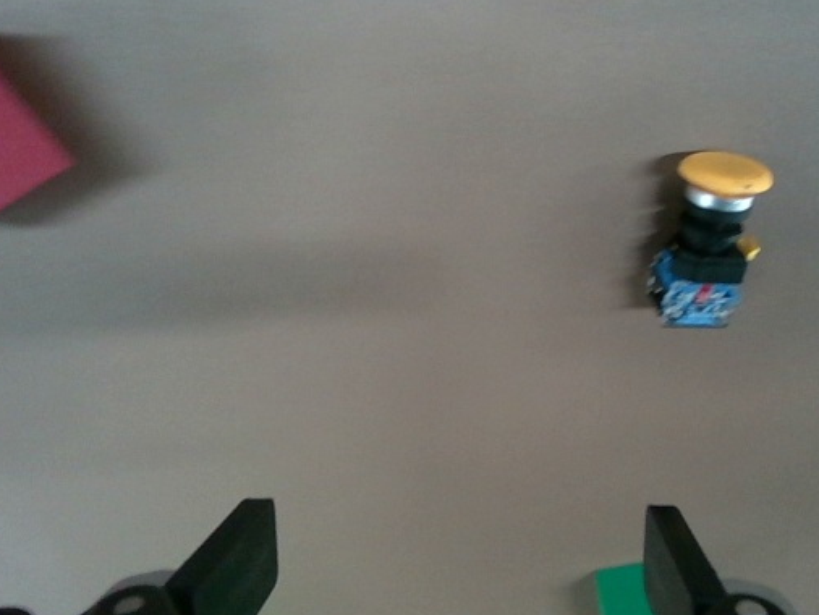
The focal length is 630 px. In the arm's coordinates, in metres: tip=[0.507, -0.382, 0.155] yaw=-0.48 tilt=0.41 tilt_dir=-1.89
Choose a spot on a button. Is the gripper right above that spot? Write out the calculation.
Button: at (706, 246)
Spot straight below the gripper: (453, 273)
Error right in the picture ≈ 0.113 m
Error up in the picture ≈ 0.021 m
Picture right, in the arm's axes = (cos(yaw), sin(yaw)) = (cos(-0.48), sin(-0.48)) = (0.887, -0.462)
Picture up, in the arm's axes = (-sin(yaw), cos(yaw)) = (0.462, 0.887)
Move = error right * picture right + error up * picture up = 0.113 * (0.887, -0.462) + 0.021 * (0.462, 0.887) = (0.110, -0.034) m
New position = tip + move = (0.507, -0.382) + (0.110, -0.034) = (0.617, -0.416) m
Distance to move = sqrt(0.110^2 + (-0.034)^2) = 0.115 m
Lined up (within 0.02 m)? 0.115 >= 0.02, so no
